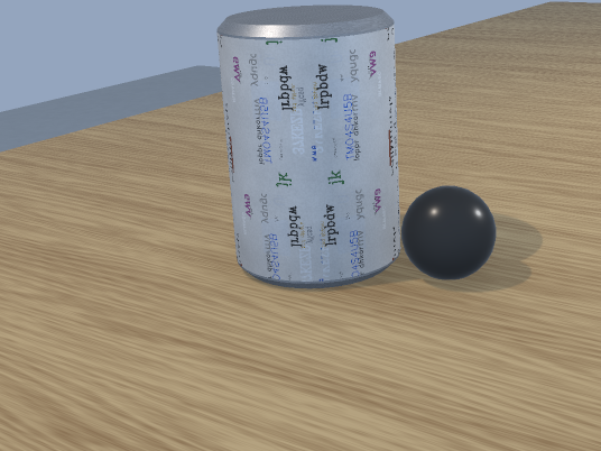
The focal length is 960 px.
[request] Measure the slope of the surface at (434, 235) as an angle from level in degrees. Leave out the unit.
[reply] 74
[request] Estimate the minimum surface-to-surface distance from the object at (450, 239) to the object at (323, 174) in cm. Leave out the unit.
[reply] 0.5
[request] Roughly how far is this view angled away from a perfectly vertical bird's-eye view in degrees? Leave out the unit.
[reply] 71
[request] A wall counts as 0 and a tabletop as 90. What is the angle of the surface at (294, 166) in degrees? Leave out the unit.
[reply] 0
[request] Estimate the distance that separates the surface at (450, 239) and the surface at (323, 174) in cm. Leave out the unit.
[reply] 5.7
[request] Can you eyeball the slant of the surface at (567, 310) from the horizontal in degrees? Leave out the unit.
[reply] 0
